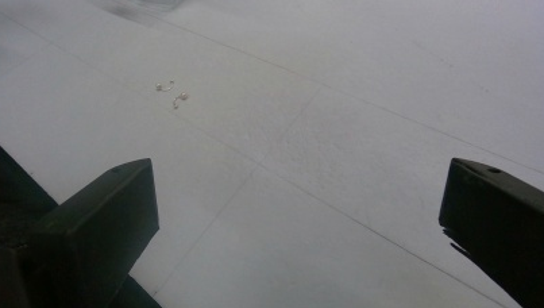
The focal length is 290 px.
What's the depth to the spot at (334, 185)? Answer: Maybe 8.0 inches.
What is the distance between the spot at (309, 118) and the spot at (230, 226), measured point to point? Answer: Roughly 4.1 inches.
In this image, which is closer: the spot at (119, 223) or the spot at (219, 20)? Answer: The spot at (119, 223), I think.
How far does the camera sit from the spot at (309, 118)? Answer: Somewhere near 9.3 inches.
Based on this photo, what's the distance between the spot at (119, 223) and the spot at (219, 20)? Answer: Best guess: 11.7 inches.
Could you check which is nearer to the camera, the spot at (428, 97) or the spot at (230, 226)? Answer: The spot at (230, 226) is in front.
